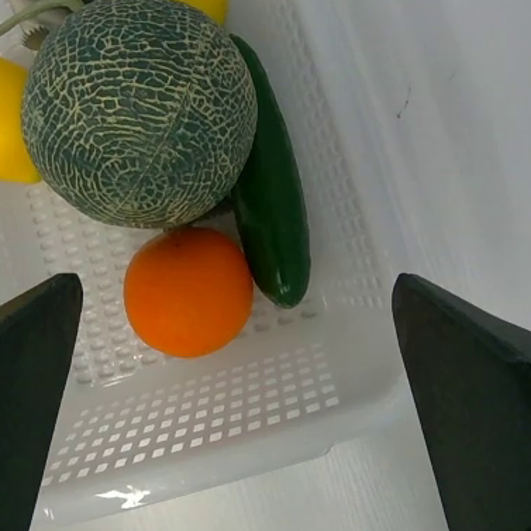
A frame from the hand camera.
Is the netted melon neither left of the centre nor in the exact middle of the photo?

no

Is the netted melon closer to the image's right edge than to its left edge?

no

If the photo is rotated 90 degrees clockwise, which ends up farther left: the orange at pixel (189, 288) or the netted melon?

the orange

